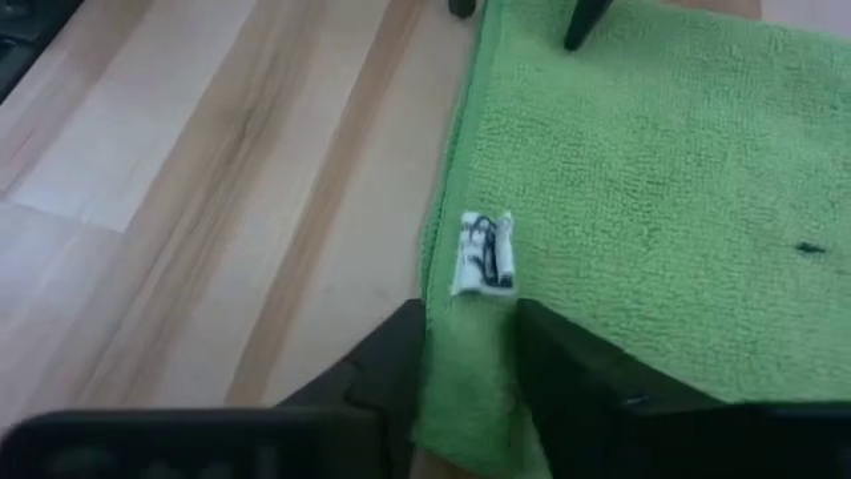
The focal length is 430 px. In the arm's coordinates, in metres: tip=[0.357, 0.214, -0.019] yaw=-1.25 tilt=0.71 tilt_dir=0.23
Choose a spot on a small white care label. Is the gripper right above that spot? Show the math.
Small white care label: at (483, 253)
Going straight down, the gripper lands at: (465, 316)
Error right in the picture ≈ 0.006 m
Error up in the picture ≈ 0.017 m
Picture right, in the arm's axes = (cos(yaw), sin(yaw)) = (cos(-1.25), sin(-1.25)) = (0.315, -0.949)
Picture up, in the arm's axes = (-sin(yaw), cos(yaw)) = (0.949, 0.315)
Move = error right × picture right + error up × picture up = 0.006 × (0.315, -0.949) + 0.017 × (0.949, 0.315) = (0.018, 0.000) m
New position = tip + move = (0.357, 0.214) + (0.018, 0.000) = (0.375, 0.214) m
Length of the move = √(0.018² + 0.000²) = 0.018 m
Lined up (within 0.02 m)? 0.018 < 0.02, so yes
